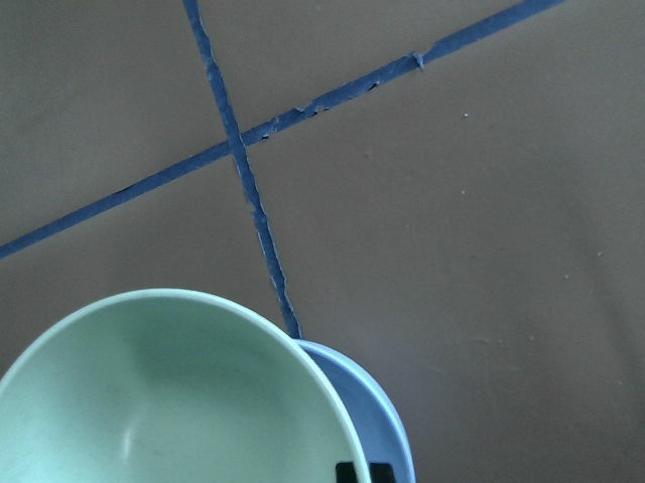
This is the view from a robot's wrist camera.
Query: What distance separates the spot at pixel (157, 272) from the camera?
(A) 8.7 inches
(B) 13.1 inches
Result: B
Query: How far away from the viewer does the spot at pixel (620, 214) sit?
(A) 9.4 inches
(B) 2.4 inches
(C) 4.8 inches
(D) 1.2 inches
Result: A
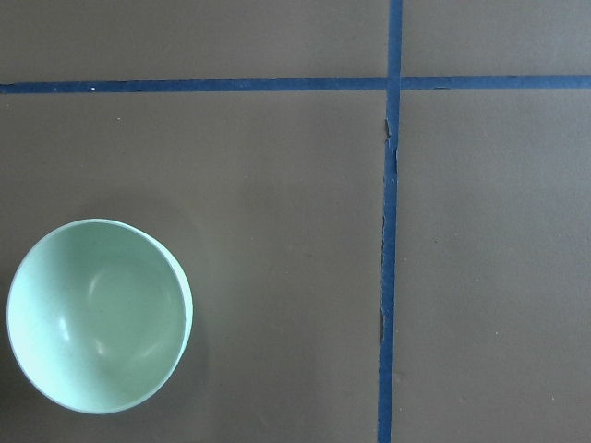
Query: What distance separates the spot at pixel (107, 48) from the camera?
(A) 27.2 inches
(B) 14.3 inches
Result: B
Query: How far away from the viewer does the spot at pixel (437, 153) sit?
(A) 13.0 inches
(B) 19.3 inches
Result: A
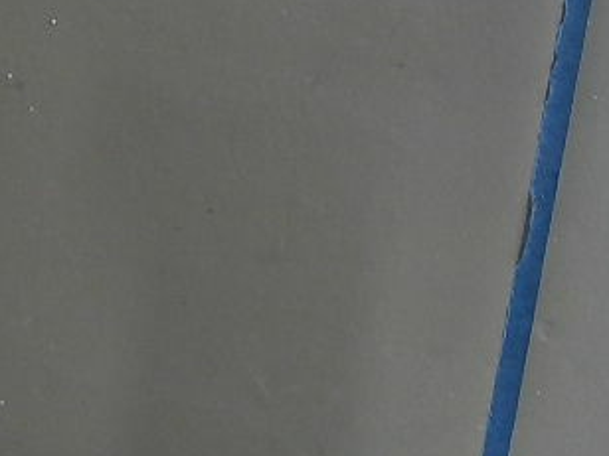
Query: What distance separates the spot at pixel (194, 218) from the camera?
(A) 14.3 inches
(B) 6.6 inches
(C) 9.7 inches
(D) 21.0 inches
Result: A
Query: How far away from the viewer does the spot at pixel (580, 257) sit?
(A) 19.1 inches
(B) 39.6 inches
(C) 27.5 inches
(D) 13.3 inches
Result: D
